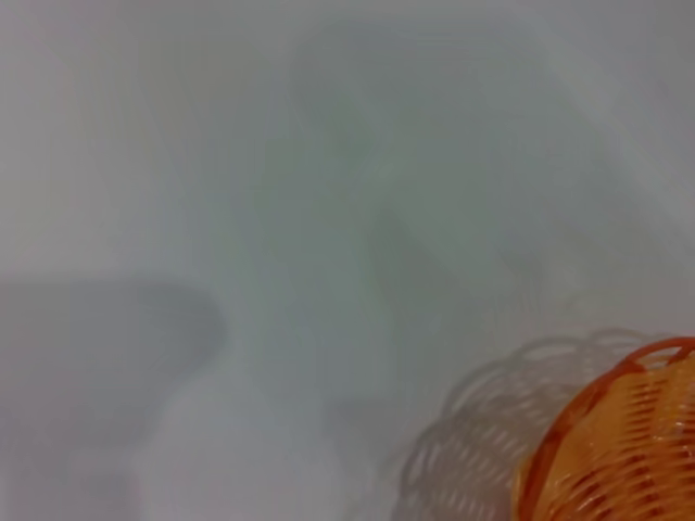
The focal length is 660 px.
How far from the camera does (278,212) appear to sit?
0.23 meters

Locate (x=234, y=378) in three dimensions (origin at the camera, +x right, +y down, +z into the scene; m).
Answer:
(-0.033, 0.036, 0.209)

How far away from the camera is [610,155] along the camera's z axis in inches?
11.16

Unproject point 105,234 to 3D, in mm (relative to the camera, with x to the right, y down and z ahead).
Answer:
(-74, -9, 210)

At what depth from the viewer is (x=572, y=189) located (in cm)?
27.2

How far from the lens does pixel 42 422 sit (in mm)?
189

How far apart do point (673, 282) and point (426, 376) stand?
4.72 inches

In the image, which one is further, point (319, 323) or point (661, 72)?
point (661, 72)

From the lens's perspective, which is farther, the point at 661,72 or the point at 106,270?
the point at 661,72

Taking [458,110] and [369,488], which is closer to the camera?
[369,488]

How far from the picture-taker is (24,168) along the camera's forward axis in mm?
208

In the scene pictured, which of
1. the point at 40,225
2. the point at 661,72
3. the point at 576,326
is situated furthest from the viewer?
the point at 661,72

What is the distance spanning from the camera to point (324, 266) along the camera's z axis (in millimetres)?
229

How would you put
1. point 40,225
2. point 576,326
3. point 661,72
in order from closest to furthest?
point 40,225 → point 576,326 → point 661,72

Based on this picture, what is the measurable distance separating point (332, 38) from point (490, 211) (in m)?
0.09

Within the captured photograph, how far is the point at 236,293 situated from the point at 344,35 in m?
0.11

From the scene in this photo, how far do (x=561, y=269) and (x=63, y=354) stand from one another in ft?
0.59

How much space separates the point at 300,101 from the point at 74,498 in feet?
0.49

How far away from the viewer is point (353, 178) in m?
0.24

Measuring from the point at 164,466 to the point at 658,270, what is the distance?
0.20 metres

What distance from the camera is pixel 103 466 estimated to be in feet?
0.62

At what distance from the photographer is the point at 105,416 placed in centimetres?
19.5

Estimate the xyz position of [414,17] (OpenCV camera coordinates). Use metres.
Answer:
(0.030, -0.101, 0.272)
